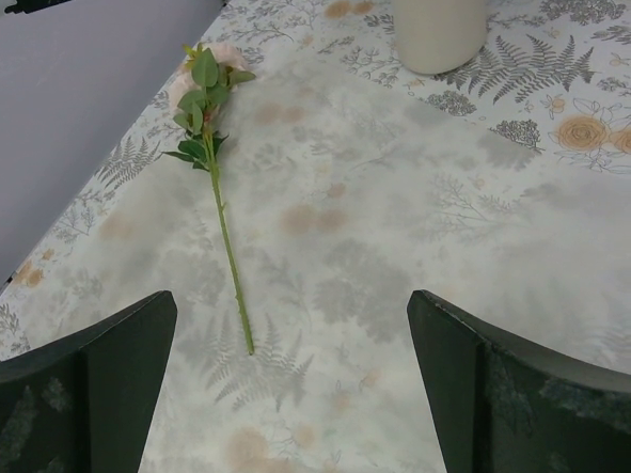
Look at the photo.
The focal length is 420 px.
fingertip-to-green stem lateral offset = 101 mm to the left
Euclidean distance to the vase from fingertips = 404 mm
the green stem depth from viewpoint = 532 mm
